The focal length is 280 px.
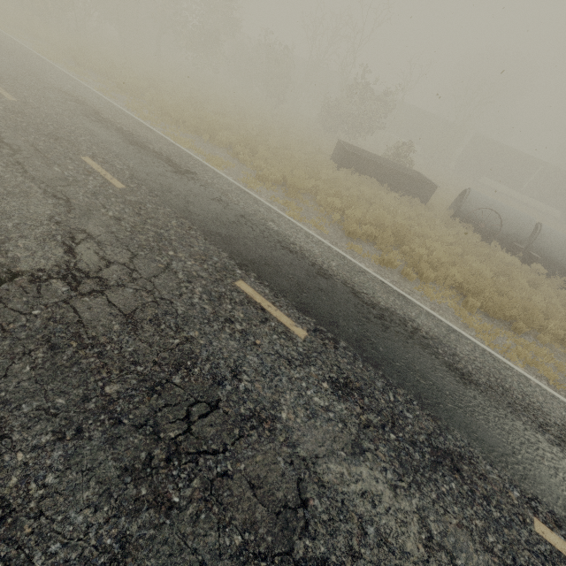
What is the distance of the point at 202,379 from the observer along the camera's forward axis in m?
3.35

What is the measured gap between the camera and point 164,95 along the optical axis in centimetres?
1502

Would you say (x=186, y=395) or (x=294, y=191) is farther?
(x=294, y=191)

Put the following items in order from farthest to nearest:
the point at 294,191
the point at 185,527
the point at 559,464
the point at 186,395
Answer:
1. the point at 294,191
2. the point at 559,464
3. the point at 186,395
4. the point at 185,527

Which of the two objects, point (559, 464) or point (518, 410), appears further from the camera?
point (518, 410)

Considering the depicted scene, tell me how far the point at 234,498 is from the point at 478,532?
269cm

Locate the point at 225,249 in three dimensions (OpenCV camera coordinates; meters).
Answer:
(-1.14, -0.65, 5.56)

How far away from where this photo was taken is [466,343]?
6.15 metres

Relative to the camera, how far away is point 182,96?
1614 cm

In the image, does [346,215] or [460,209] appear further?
[460,209]

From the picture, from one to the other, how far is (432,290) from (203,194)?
6712mm

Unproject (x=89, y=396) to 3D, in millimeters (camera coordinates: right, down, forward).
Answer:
(-1939, 1140, 2840)

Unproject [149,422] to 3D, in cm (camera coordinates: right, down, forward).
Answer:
(-133, 140, 284)

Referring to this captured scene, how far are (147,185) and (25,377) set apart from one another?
4.92 metres

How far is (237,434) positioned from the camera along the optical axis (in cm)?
301

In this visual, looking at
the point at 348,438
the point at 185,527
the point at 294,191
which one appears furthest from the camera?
the point at 294,191

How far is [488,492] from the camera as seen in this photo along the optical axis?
136 inches

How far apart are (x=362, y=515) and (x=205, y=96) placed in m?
21.1

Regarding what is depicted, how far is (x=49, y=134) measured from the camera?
22.2 feet

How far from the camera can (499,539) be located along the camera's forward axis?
3070 millimetres
